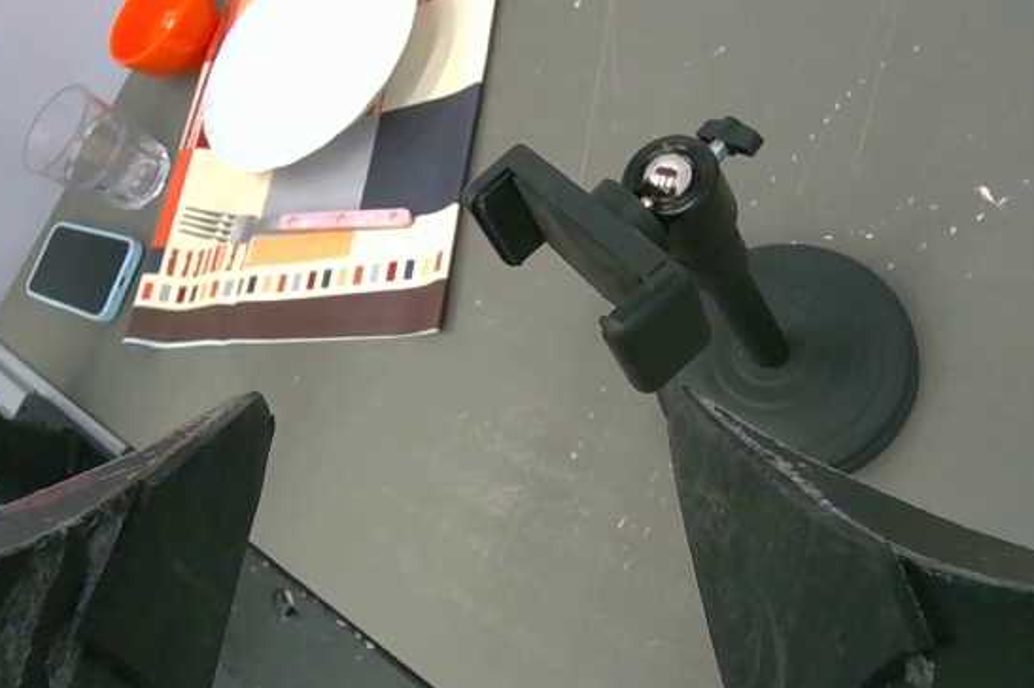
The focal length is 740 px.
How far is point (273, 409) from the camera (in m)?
0.495
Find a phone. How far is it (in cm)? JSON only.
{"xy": [86, 267], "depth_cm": 66.0}
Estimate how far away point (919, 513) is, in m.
0.089
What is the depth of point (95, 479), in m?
0.097
